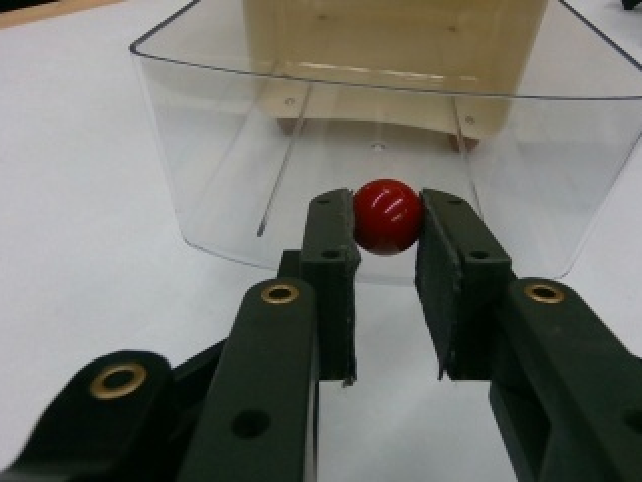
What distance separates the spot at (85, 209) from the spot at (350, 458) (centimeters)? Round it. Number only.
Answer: 15
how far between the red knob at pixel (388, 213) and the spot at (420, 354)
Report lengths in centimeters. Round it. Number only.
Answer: 7
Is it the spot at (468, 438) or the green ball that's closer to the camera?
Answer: no green ball visible
